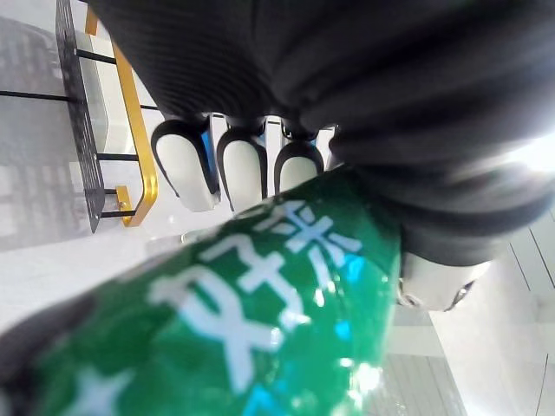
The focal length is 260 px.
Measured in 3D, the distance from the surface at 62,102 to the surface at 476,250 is 20 inches.
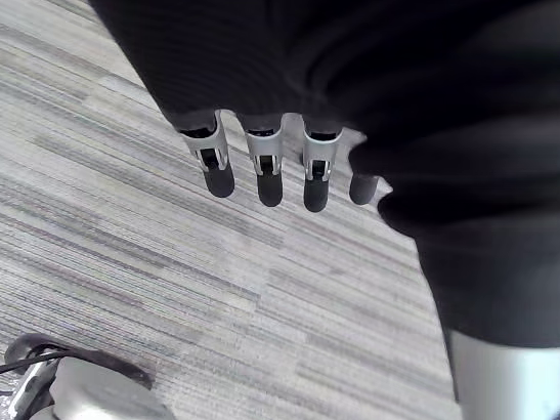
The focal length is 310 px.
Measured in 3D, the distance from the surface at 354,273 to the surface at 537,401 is 23 inches.
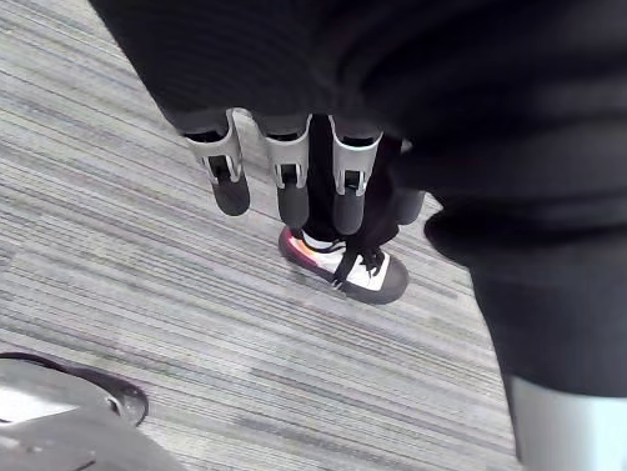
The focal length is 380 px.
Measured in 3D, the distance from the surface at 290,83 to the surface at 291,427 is 22 inches.
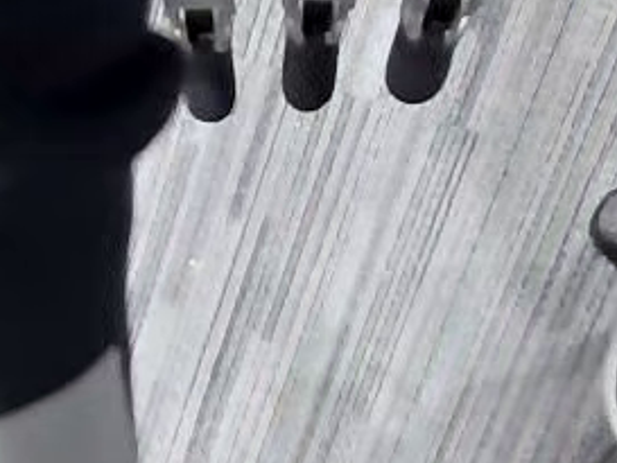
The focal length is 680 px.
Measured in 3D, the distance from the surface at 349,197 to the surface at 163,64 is 21 inches.
